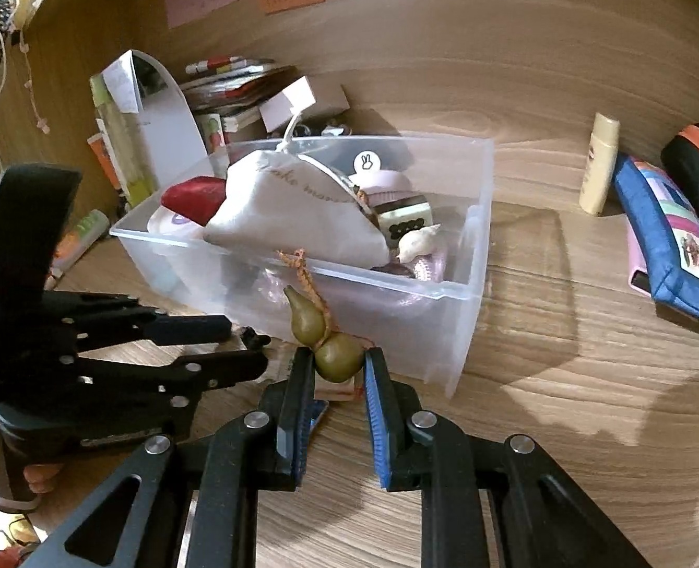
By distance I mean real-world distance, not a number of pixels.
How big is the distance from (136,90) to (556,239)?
411mm

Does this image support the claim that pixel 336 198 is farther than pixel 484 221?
Yes

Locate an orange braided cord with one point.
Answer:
[306, 274]

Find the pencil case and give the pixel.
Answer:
[680, 255]

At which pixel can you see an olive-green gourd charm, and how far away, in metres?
[330,344], 0.112 metres

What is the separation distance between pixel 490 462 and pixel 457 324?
0.059m

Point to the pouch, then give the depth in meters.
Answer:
(287,209), 0.150 meters

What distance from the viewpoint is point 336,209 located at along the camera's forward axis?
0.178 metres

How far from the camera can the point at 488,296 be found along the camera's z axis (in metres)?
0.204

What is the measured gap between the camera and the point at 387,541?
0.353 ft

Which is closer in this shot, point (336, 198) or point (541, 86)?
point (336, 198)

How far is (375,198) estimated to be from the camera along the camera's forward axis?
0.685ft

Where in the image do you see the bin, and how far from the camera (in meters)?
(466, 297), 0.105 meters

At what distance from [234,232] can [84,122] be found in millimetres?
449

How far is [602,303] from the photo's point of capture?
0.181 m

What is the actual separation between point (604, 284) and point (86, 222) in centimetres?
59.5

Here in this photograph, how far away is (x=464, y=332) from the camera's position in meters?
0.118

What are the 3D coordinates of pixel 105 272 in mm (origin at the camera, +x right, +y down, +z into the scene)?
(-280, -12, 294)

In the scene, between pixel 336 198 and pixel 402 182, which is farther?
pixel 402 182

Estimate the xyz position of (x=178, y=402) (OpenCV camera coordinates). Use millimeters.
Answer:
(-68, 48, 110)

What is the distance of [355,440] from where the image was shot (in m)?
0.147

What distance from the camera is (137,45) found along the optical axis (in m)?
0.347
